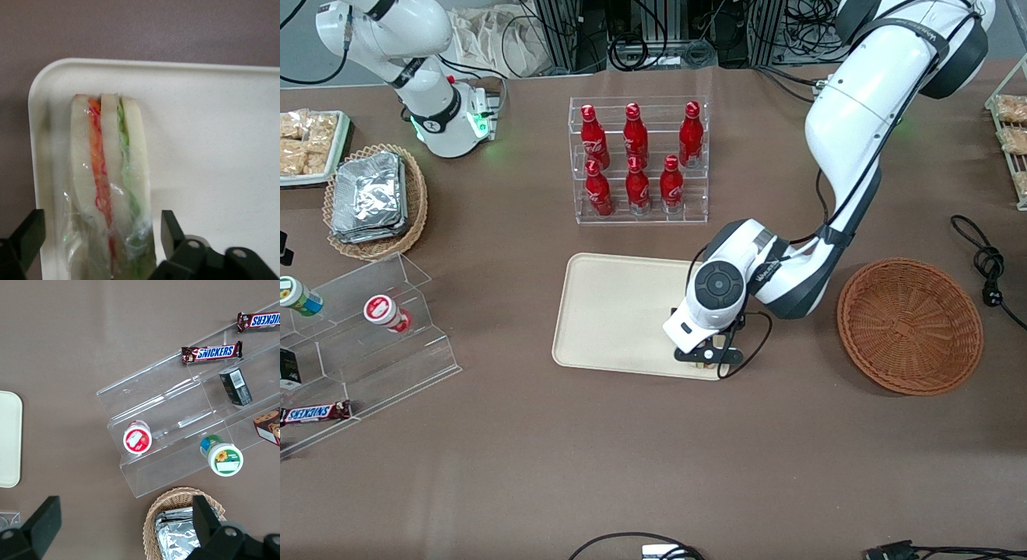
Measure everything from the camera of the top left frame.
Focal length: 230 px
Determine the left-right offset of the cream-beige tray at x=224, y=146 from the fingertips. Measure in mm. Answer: Just about 99 mm right.
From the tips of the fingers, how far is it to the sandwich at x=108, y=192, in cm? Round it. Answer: 4 cm.
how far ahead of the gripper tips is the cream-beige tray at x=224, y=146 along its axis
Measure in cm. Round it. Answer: Approx. 3 cm.
